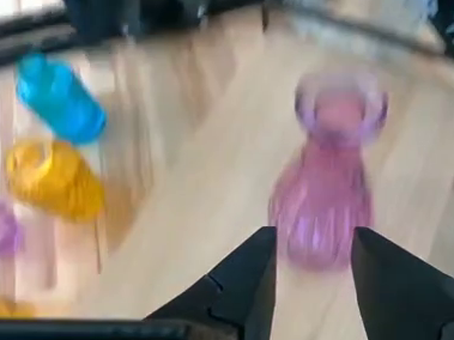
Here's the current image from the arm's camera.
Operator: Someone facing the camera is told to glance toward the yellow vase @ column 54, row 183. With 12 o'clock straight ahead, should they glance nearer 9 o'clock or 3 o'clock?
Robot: 3 o'clock
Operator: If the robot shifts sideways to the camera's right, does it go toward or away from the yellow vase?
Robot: away from
